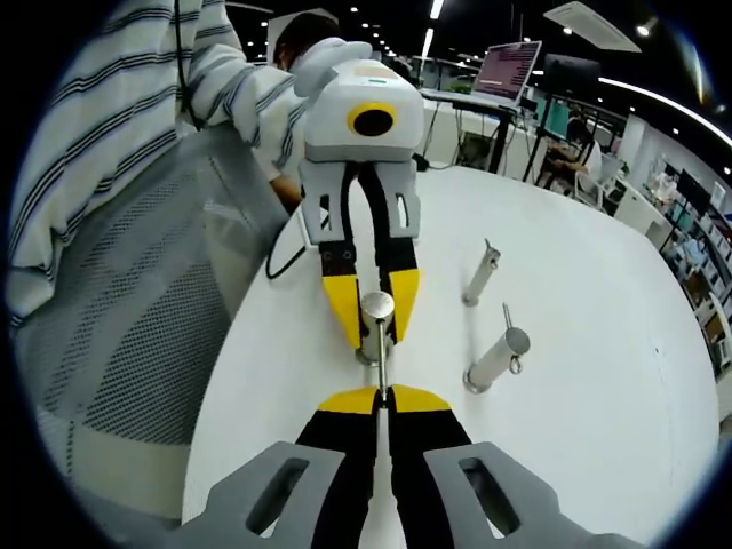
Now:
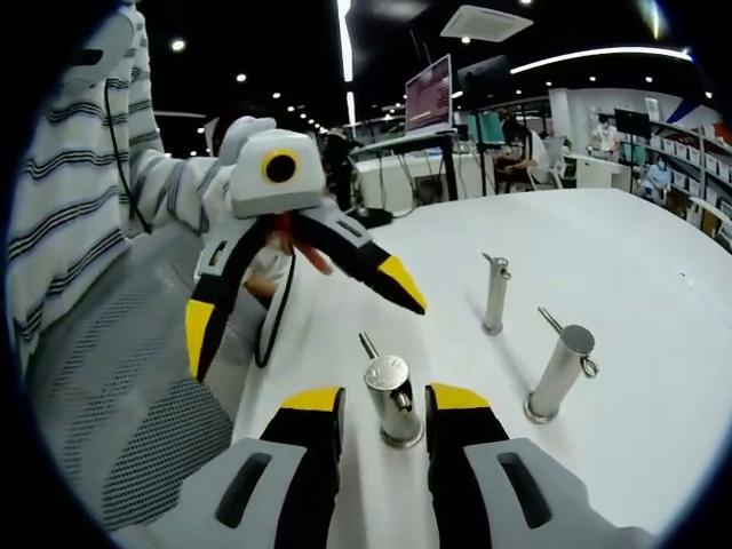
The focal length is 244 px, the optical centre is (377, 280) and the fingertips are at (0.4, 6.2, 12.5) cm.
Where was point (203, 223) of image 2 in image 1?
[256, 139]
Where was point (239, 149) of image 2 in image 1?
[323, 82]
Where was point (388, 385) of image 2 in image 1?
[376, 313]
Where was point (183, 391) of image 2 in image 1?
[198, 275]
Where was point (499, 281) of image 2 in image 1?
[487, 268]
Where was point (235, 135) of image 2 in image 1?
[319, 61]
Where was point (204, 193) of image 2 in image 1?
[262, 110]
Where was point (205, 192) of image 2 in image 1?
[264, 109]
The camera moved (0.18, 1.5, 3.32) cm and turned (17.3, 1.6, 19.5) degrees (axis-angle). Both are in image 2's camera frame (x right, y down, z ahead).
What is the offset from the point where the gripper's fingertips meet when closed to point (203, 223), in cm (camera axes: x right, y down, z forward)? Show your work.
Match in image 1: (256, 139)
Lens distortion: too large to triangulate
Depth ≈ 22.5 cm
Right of the camera ≈ -20.3 cm
Down from the camera ≈ -6.6 cm
From the fingertips = (right, down, depth) - fingertips = (-20.3, -6.6, 22.5) - (0.4, 6.2, 12.5) = (-20.7, -12.8, 10.0) cm
Between the fingers? no
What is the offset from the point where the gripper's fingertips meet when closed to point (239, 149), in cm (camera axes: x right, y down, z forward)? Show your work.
Match in image 1: (323, 82)
Lens distortion: too large to triangulate
Depth ≈ 14.5 cm
Right of the camera ≈ -10.6 cm
Down from the camera ≈ -10.0 cm
From the fingertips = (right, down, depth) - fingertips = (-10.6, -10.0, 14.5) - (0.4, 6.2, 12.5) = (-11.0, -16.2, 2.0) cm
Between the fingers? no
